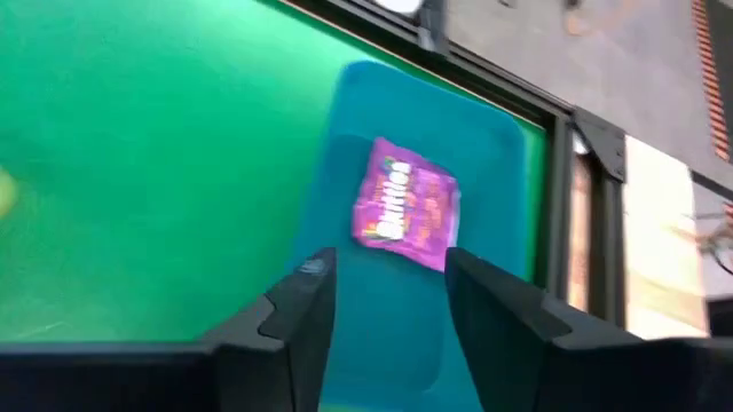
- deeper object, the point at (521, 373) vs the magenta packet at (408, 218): magenta packet at (408, 218)
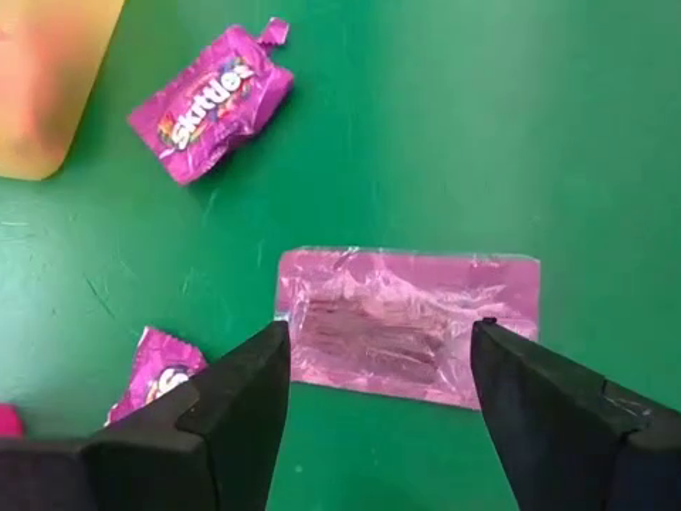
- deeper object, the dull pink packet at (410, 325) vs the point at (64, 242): point at (64, 242)
